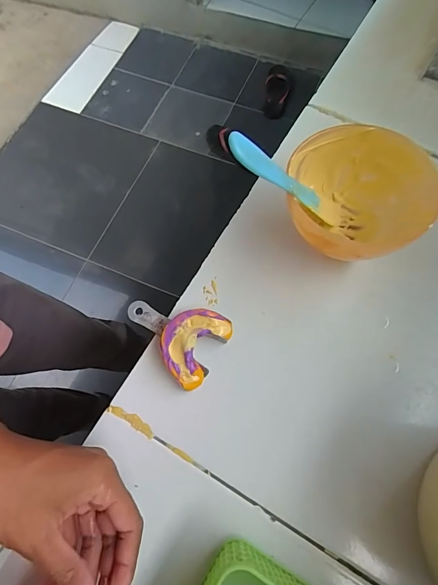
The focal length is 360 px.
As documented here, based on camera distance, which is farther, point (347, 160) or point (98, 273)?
point (98, 273)

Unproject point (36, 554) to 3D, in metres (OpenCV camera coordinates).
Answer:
(-0.110, 0.157, 0.214)

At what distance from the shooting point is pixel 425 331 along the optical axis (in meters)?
0.33

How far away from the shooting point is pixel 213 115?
1514mm

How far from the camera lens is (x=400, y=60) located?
0.46m

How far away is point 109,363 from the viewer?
0.74 m

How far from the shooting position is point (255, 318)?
42.6 cm

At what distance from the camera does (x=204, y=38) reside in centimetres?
167.0

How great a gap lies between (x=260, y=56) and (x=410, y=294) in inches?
65.72

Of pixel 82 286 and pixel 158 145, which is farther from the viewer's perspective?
pixel 158 145

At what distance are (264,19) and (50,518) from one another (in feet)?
6.19

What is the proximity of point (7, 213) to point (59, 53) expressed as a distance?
916 millimetres

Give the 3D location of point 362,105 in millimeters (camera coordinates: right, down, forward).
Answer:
(175, -228, 446)

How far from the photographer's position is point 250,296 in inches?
16.95

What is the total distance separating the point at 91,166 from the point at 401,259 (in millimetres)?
1391

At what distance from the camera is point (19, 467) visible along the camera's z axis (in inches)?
8.81

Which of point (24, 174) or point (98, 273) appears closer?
point (98, 273)

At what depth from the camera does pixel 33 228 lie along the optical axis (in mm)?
1332

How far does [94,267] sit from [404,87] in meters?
1.10

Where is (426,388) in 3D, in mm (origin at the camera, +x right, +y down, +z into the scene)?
(181, 84, 317)

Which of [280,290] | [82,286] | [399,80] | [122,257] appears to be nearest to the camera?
[280,290]

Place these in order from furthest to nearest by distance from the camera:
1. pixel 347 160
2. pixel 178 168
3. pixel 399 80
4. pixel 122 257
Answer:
pixel 122 257
pixel 178 168
pixel 399 80
pixel 347 160

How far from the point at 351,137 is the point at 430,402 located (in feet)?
0.79
